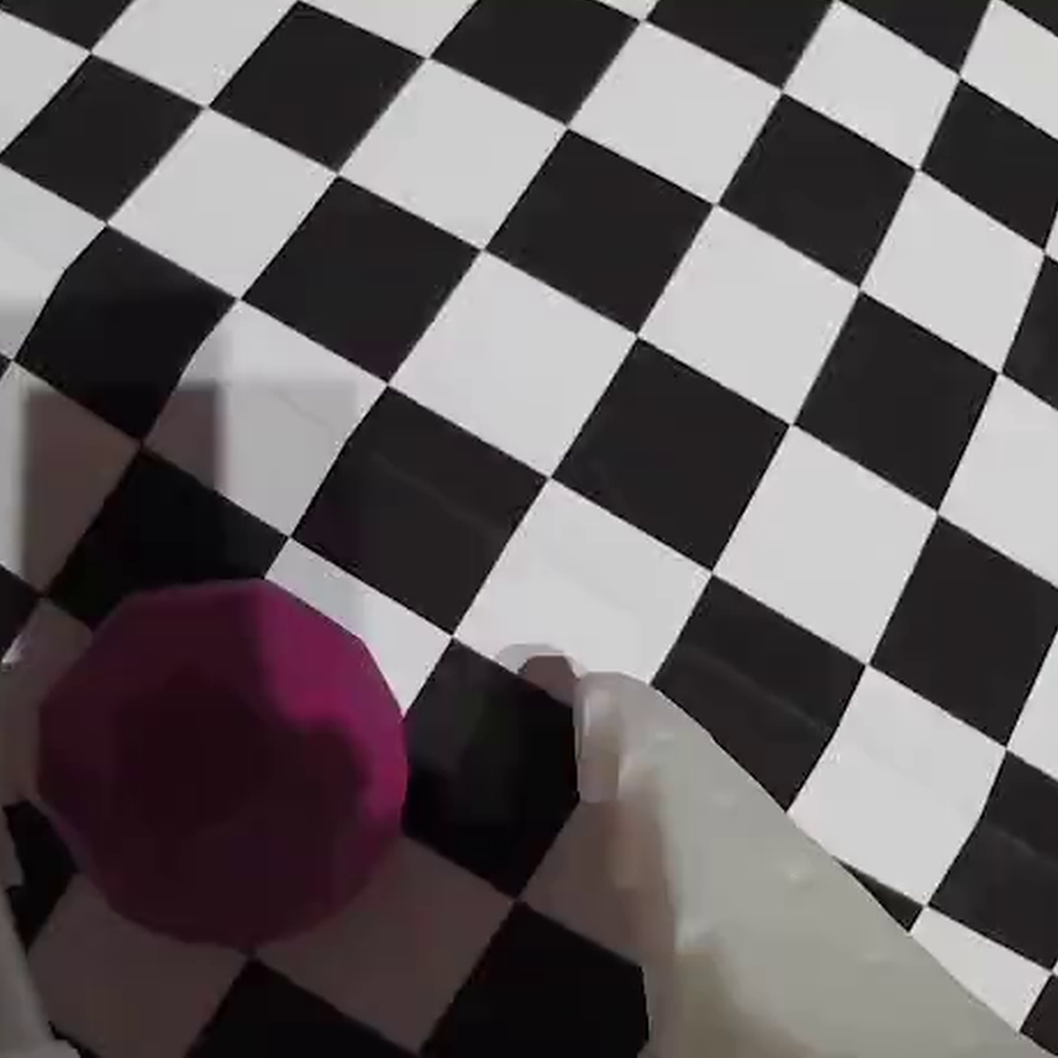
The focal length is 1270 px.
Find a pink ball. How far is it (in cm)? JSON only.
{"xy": [224, 769], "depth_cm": 9.8}
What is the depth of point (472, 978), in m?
0.122
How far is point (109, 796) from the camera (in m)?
0.098
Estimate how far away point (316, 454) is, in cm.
13.6
